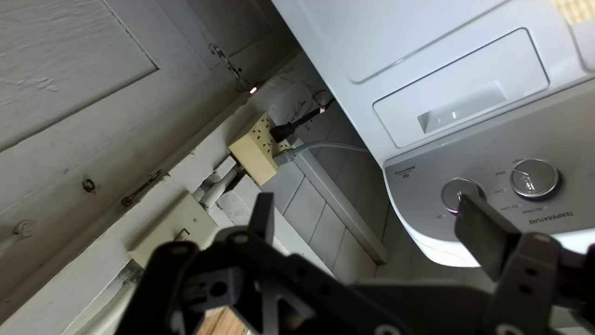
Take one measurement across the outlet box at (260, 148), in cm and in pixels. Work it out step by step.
Real size ≈ 8.8 cm
Endpoints: (244, 127), (277, 169)
Apparent size = √((277 − 244)² + (169 − 127)²) = 53 px
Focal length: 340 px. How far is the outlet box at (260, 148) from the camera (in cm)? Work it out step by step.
Depth = focal length × real size ÷ apparent size = 340 × 8.8 ÷ 53 = 56.5 cm
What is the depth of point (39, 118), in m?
0.41
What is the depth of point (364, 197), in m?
0.95
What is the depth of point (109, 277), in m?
0.35
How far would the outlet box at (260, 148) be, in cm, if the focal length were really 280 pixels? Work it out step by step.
Depth = focal length × real size ÷ apparent size = 280 × 8.8 ÷ 53 = 46.5 cm
